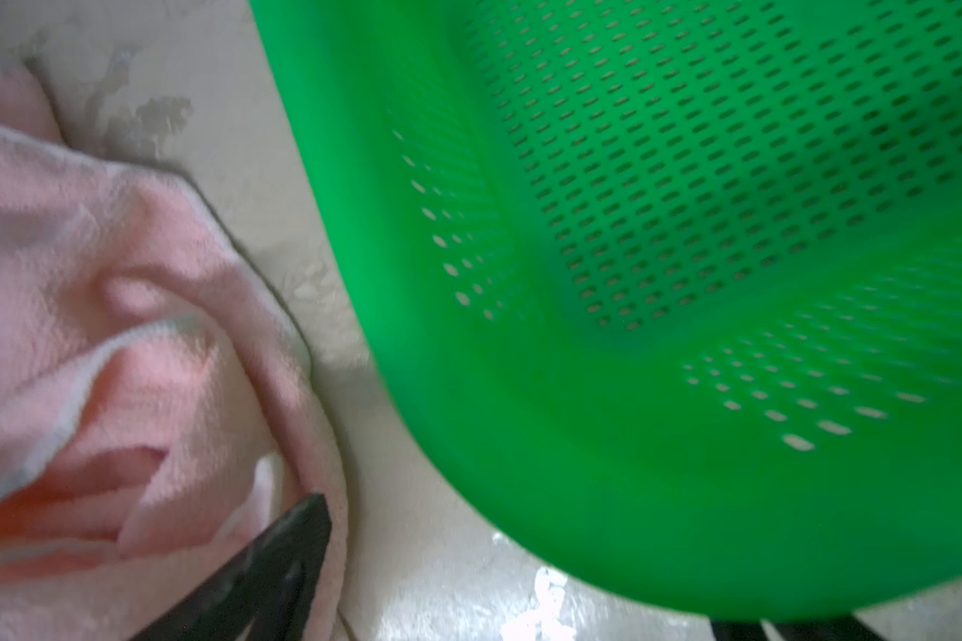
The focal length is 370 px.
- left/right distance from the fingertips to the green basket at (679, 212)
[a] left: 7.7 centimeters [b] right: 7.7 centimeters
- [b]
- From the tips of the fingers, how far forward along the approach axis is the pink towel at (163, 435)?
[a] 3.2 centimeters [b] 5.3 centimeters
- [b]
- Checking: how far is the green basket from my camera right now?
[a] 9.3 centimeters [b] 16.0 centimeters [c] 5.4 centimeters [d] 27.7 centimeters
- [b]
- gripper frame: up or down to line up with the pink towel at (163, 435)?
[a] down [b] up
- [a]
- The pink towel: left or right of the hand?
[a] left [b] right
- [a]
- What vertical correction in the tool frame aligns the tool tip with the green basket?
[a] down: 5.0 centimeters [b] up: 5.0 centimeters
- [b]
